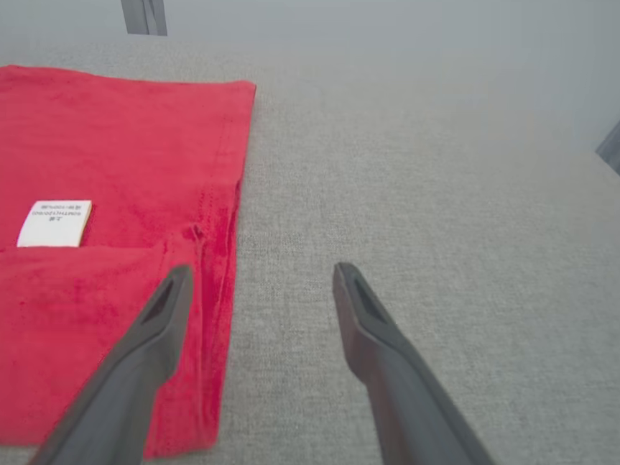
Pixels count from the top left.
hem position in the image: (230, 192)
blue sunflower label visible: 0
